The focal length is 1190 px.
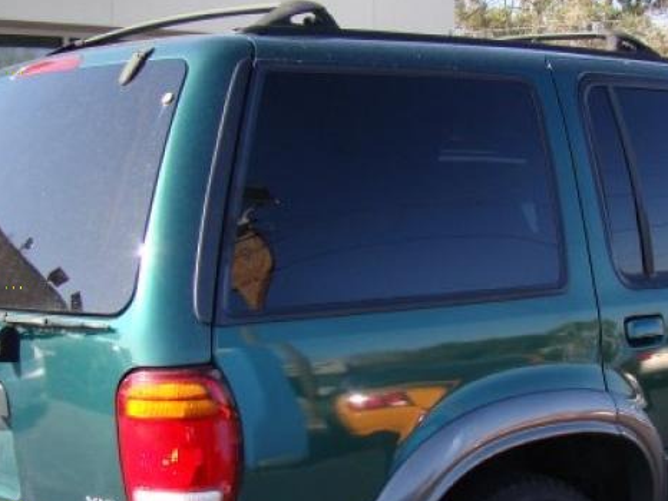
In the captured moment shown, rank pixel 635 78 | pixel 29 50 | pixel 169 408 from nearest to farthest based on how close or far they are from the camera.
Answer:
pixel 169 408, pixel 635 78, pixel 29 50

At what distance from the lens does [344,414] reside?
2.72m

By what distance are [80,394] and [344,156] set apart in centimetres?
84

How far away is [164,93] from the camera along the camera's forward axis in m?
2.88

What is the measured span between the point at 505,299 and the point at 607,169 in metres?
0.66

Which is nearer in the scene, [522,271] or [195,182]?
[195,182]

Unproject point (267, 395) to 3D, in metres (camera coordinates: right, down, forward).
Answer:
(-0.15, 0.32, 2.63)

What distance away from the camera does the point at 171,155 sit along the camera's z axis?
108 inches

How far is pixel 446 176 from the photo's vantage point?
314 cm

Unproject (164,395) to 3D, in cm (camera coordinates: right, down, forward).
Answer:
(-36, 31, 257)

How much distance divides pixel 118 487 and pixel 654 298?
1.66 meters

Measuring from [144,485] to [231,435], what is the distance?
0.22m

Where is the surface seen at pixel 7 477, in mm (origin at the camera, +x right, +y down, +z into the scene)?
(-797, 560, 2975)

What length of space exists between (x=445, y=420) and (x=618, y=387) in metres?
0.65

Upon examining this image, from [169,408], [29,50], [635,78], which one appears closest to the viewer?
[169,408]

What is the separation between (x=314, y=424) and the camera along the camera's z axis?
268 centimetres

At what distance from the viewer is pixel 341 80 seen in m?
3.02

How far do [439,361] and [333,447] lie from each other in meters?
0.38

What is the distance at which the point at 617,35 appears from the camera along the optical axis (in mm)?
4208

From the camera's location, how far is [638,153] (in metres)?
3.61

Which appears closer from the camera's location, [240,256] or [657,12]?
[240,256]

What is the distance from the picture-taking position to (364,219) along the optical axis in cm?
293
